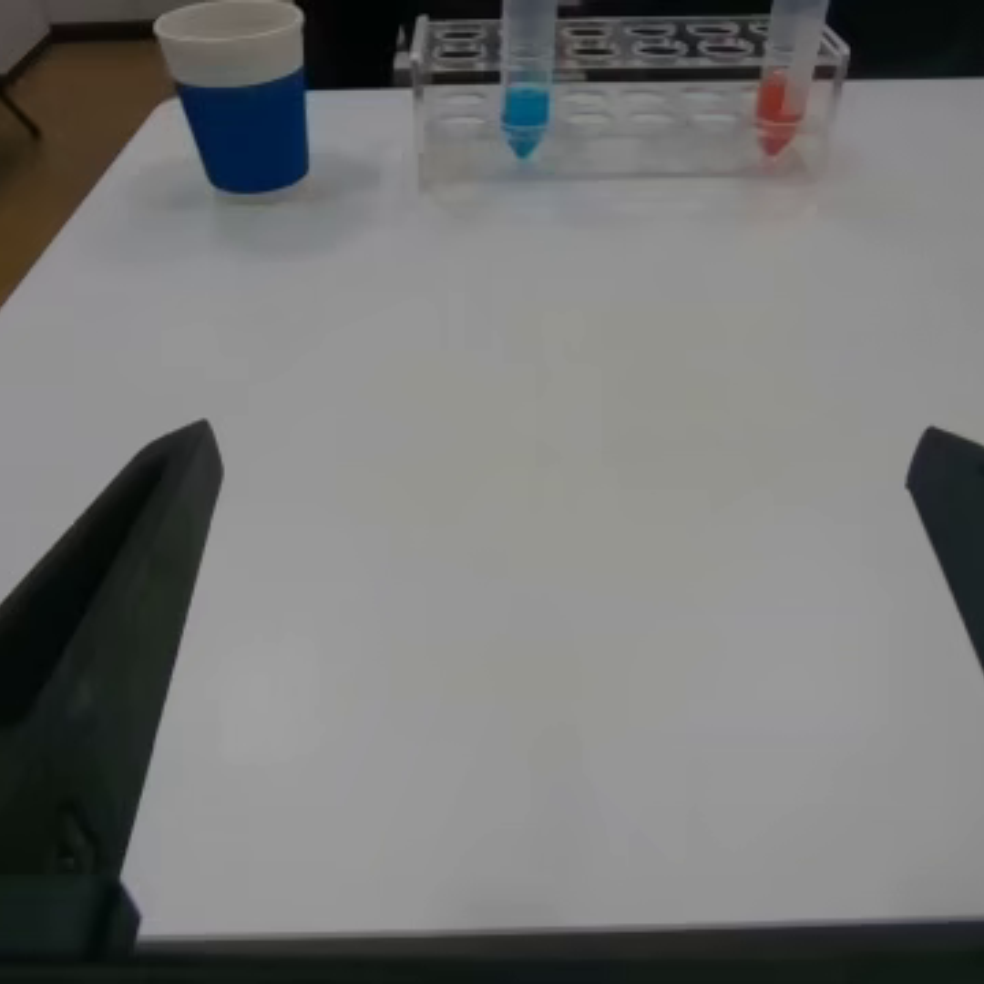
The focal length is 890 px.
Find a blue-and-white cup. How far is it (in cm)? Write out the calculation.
Position in the image: (247, 146)
Opposite edges: (181, 99), (304, 94)
Apparent size = sqrt((304 - 181)**2 + (99 - 94)**2) = 123 px
Real size ~ 6.4 cm
Distance = focal length * real size / apparent size = 890 * 6.4 / 123 = 46.3 cm
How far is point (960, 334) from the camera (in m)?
0.40
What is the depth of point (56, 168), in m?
2.28
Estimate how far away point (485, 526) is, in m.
0.32
